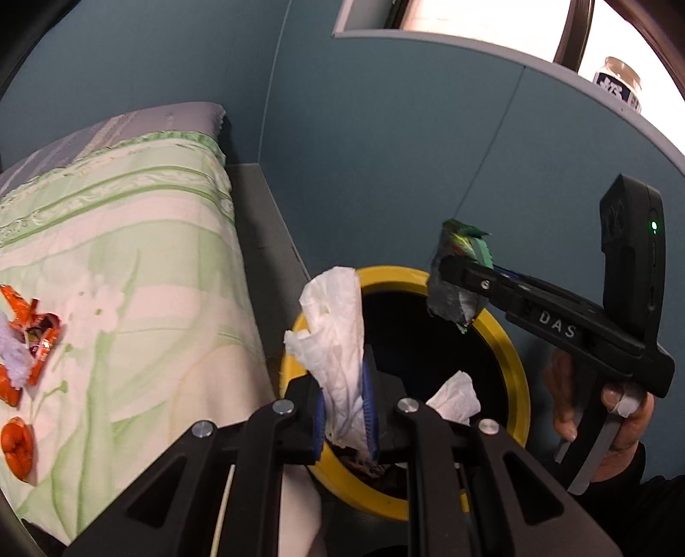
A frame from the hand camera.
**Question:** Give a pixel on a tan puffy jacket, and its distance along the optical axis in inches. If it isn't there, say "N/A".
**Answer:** N/A

**Question:** Can you tell how far the point at <456, 345> is from the camera, in inches? Tell me briefly.
**Answer:** 13.0 in from the camera.

**Question:** Which object lies further away from the lens, the point at <324, 203> or the point at <259, 262>? Tell me briefly.
**Answer:** My answer is the point at <259, 262>.

**Question:** Distance of the crumpled tissue near <338, 354> from the lens, in inches? Tell me briefly. If it isn't there, say "N/A".
**Answer:** Close to 3.5 in.

